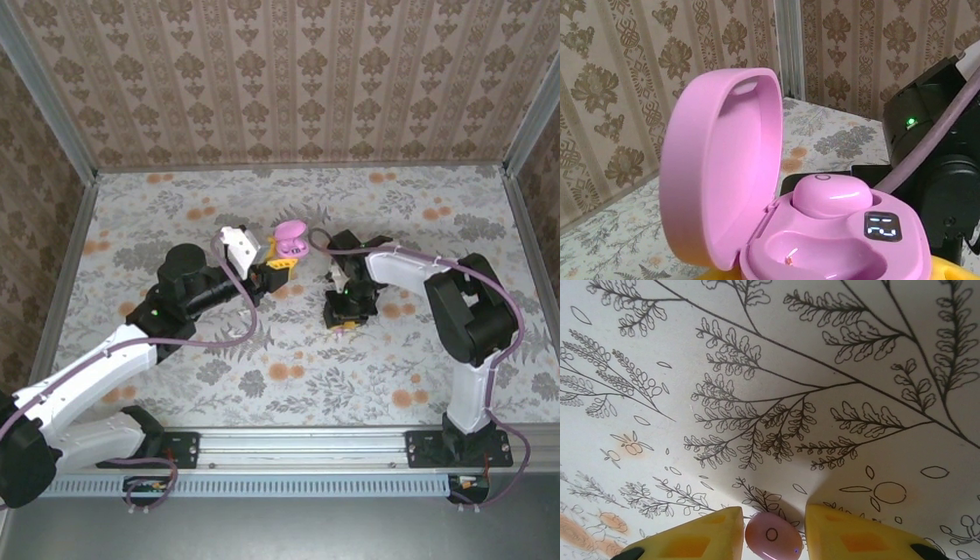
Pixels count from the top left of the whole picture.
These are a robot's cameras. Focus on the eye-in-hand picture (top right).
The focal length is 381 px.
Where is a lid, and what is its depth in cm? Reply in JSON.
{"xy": [718, 162], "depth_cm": 8.6}
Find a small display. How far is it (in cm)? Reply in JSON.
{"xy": [882, 225], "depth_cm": 8.8}
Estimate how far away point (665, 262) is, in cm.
47.1
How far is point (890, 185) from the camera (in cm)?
19.4
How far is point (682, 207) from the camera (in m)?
0.065
